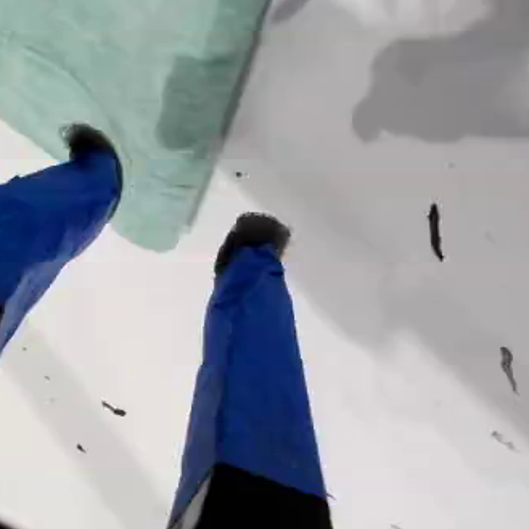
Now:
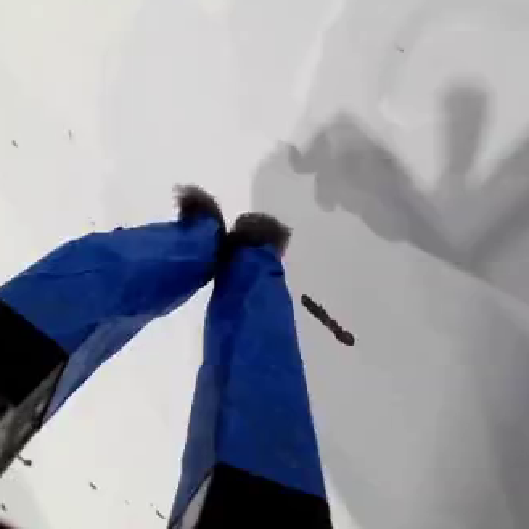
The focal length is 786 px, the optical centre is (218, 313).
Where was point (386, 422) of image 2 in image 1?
out of view
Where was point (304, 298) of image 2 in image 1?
out of view
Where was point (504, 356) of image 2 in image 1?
out of view
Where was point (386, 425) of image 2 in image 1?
out of view
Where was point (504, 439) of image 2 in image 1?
out of view
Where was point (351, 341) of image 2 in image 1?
out of view
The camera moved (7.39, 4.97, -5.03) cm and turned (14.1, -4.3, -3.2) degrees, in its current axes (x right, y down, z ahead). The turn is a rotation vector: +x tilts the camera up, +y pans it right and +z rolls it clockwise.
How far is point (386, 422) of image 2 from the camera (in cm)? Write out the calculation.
Same point in image 1: out of view, so can't triangulate
Depth ≈ 19.9 cm
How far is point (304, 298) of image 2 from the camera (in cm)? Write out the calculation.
Same point in image 1: out of view, so can't triangulate
Depth ≈ 21.1 cm
